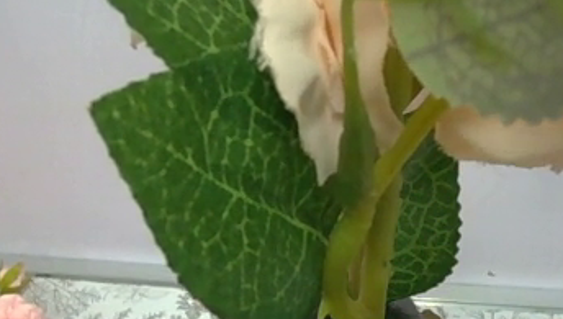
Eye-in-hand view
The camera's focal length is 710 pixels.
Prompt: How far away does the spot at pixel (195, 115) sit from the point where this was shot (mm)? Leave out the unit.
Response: 74

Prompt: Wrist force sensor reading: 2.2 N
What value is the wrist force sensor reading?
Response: The wrist force sensor reads 2.2 N.

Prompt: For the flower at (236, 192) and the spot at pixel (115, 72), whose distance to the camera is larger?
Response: spot at pixel (115, 72)

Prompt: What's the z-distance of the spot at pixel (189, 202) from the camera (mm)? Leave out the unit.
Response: 74

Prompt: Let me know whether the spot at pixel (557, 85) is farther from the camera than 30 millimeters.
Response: Yes.

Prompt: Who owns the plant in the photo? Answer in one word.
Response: Unknown

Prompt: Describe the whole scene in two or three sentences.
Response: Large green leaves with lighter veins and yellowish-green stems fill the middle of the view, with pale peach petals above them. Behind them is a plain, light-coloured wall, and below it is a pale surface with a grey leafy pattern. A bit of something pink shows in the bottom left corner.

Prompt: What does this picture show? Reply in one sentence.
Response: It shows a close-up of green leaves, stems and pale peach petals that look like part of an artificial flower.

